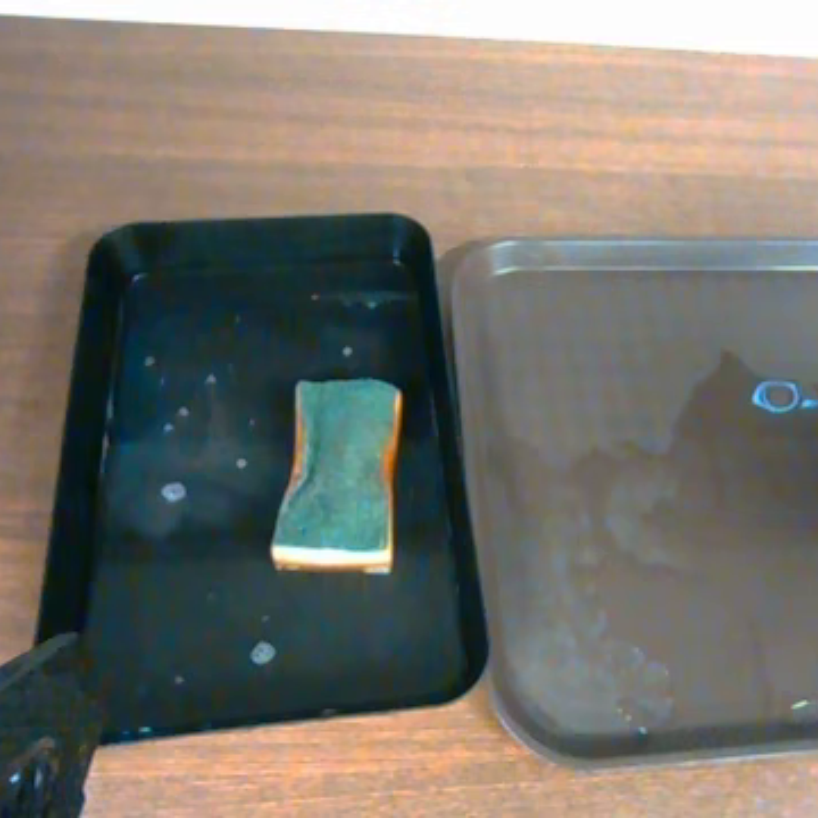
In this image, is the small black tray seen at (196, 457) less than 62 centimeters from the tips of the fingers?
Yes
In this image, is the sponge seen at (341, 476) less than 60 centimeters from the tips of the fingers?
Yes
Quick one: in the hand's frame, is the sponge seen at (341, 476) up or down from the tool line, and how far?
Down by 11.2 centimeters
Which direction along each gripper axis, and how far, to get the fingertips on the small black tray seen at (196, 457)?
Left by 14.0 centimeters, down by 11.8 centimeters, forward by 26.0 centimeters
